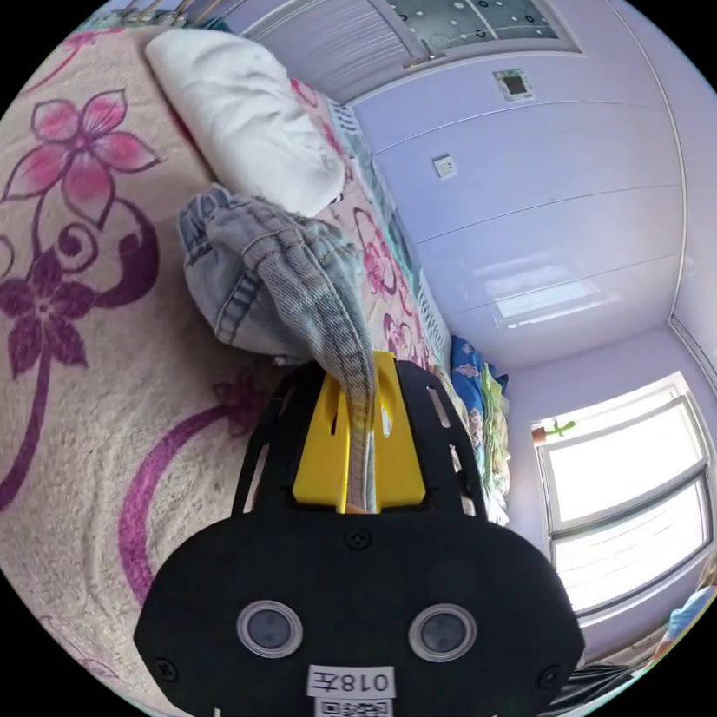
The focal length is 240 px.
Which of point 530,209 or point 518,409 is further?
point 518,409

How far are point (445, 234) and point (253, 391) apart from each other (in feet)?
5.305

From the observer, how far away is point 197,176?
0.601ft

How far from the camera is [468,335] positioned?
1940 millimetres

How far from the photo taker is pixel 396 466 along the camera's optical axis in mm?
71

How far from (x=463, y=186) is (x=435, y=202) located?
0.698 feet

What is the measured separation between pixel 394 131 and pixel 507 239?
999mm

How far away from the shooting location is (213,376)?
0.606 feet

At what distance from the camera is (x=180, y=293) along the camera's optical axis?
0.168m

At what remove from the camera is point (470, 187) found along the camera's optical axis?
1.164m

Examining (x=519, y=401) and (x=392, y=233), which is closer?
(x=392, y=233)

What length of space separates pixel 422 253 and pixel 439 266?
15.8 centimetres

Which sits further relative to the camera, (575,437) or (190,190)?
(575,437)

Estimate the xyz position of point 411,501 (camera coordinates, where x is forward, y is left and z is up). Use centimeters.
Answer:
(6.2, -1.5, -4.1)

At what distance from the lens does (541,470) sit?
1446mm

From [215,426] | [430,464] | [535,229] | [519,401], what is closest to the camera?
[430,464]

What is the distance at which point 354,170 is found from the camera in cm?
70.6

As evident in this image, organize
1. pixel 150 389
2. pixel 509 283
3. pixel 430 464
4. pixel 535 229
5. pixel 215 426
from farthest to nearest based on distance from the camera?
pixel 509 283 > pixel 535 229 > pixel 215 426 > pixel 150 389 > pixel 430 464

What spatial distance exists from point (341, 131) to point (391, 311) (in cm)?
76.5

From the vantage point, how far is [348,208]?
574 mm

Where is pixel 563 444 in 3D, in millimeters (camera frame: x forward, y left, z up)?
(1483, -1661, -716)

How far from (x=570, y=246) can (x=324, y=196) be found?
187.1 centimetres

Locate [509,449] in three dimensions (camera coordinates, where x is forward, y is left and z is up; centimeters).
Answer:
(165.5, -120.0, -73.8)
